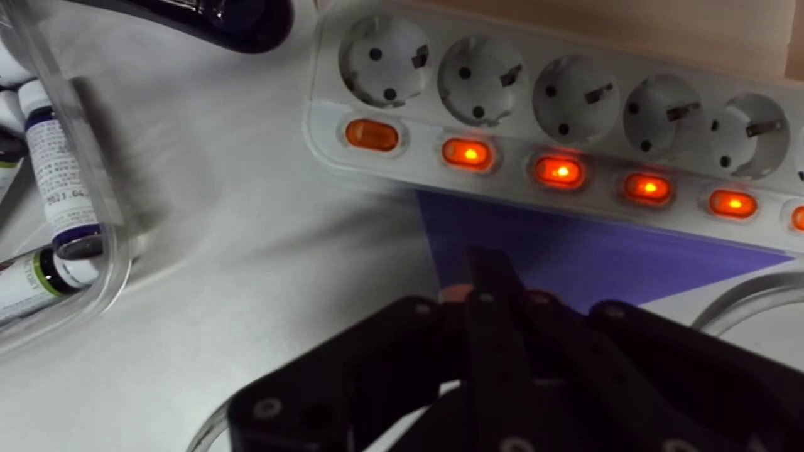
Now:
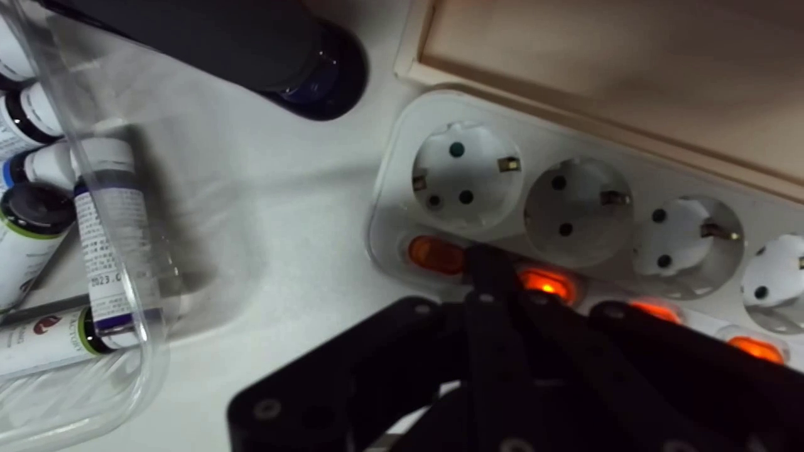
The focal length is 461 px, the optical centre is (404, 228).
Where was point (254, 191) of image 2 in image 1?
[199, 126]
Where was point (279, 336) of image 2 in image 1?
[238, 263]
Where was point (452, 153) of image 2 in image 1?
[372, 57]
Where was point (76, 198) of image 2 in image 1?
[28, 131]
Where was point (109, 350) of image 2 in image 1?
[71, 289]
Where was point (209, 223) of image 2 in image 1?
[158, 161]
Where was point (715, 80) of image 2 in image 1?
out of view
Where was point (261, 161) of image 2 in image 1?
[204, 98]
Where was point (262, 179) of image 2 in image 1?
[207, 114]
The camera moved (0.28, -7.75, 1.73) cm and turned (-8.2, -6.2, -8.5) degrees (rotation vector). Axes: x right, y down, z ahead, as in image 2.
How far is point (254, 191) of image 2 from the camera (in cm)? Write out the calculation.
Match in image 1: (199, 126)
Lens distortion: small
With the camera's turn undone = (199, 126) rotated by (8.2, 6.2, 8.5) degrees = (270, 34)
Shift in y = 34 - 191 = -157 px
Pixels from centre = 34 - 228 = -194 px
Depth = (focal length × move down - pixels from centre × move ahead) / shift = (461 × (-7.75) - (-194) × 1.73) / (-157) = (-3572.75 - (-335.62)) / (-157) = -3237.13 / (-157) = 20.6 cm
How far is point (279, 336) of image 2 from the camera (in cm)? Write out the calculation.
Match in image 1: (238, 263)
Lens distortion: small
With the camera's turn undone = (238, 263) rotated by (8.2, 6.2, 8.5) degrees = (294, 176)
Shift in y = 176 - 336 = -160 px
Pixels from centre = 176 - 228 = -52 px
Depth = (focal length × move down - pixels from centre × move ahead) / shift = (461 × (-7.75) - (-52) × 1.73) / (-160) = (-3572.75 - (-89.96)) / (-160) = -3482.79 / (-160) = 21.8 cm
